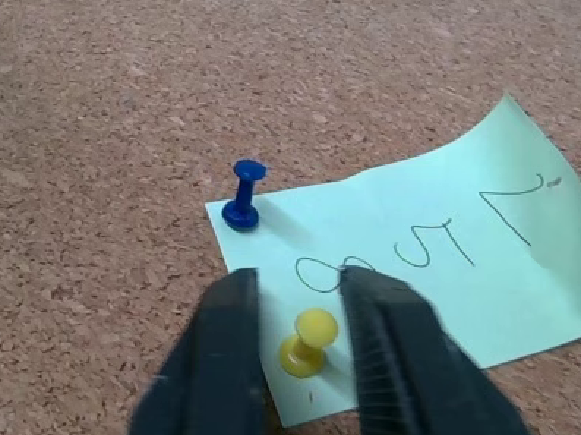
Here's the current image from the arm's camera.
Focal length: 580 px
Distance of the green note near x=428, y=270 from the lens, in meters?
0.116 m or so.
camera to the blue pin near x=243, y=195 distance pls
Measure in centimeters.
Looks like 11.3 cm.
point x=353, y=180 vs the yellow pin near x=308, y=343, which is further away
Point x=353, y=180 is the more distant one.
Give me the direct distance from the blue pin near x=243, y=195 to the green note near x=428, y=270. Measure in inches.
I get 1.5 in.
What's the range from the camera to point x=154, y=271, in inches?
I'd say 4.3 in.
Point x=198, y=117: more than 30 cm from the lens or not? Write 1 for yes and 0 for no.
0
